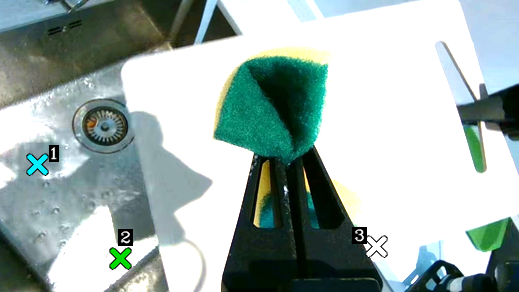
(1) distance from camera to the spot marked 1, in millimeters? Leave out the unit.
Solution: 539
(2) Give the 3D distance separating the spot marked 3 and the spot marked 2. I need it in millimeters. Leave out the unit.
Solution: 479
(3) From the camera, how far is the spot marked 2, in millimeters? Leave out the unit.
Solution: 552
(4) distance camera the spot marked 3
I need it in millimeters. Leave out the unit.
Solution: 285
